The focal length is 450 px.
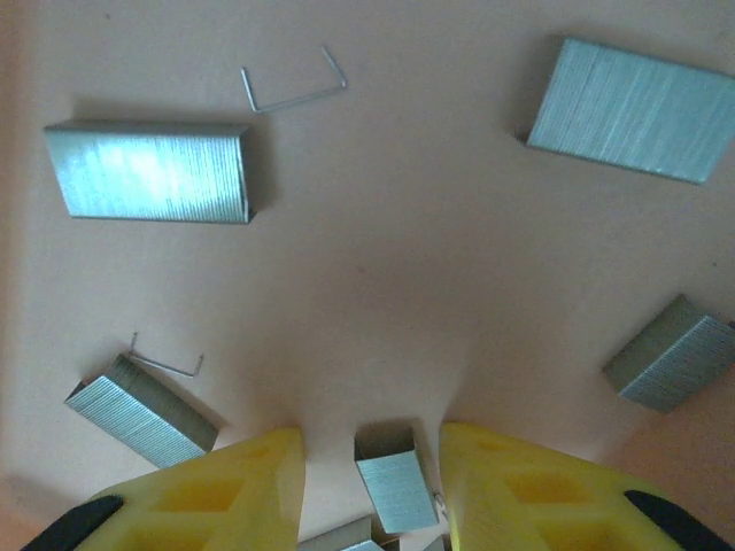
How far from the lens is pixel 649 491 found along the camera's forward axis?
6.3cm

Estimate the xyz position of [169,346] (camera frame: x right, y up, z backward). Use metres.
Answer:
(-0.036, -0.013, -0.080)

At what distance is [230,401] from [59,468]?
47 millimetres

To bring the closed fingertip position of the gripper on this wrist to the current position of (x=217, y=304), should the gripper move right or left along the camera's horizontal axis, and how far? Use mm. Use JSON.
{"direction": "left", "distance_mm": 26}

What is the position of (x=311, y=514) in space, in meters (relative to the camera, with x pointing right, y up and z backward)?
(-0.014, -0.057, -0.106)

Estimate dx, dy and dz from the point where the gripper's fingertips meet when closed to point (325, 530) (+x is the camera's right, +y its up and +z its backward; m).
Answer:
(-0.012, -0.027, -0.016)

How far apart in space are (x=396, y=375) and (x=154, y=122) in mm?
56

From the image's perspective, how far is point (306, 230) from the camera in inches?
2.66

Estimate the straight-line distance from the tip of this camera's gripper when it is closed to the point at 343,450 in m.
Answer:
0.006

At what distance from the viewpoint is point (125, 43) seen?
0.180ft

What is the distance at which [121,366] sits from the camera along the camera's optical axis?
3.18 inches

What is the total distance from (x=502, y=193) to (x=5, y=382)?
0.095m

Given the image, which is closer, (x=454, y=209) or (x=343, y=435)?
(x=454, y=209)

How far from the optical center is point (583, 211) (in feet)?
0.213

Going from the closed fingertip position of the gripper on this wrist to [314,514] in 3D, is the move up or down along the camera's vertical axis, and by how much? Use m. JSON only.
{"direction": "down", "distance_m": 0.021}

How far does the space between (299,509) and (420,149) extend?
0.230 feet

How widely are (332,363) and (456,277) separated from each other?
2.8cm

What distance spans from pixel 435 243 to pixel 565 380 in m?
0.038

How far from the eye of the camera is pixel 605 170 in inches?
2.42

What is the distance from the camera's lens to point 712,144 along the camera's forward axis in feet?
0.180

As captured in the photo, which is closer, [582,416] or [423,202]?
[423,202]

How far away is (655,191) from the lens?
0.206ft

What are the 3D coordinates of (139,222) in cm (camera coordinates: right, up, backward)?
(-3.5, 0.8, -6.8)

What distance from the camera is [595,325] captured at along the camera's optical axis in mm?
75
